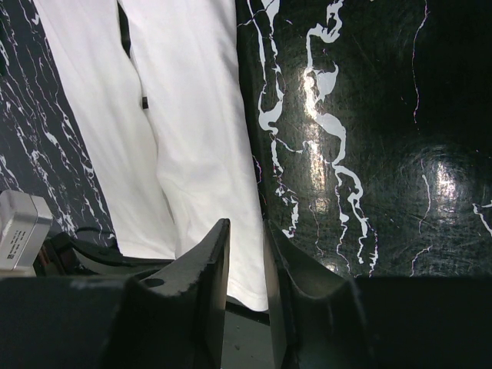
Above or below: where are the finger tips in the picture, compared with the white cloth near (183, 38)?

The finger tips appear below the white cloth near (183, 38) in the picture.

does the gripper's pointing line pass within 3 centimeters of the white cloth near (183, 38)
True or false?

False

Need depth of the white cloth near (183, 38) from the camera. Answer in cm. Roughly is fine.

Estimated at 22 centimeters.

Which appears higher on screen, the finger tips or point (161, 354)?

The finger tips are higher in the frame.

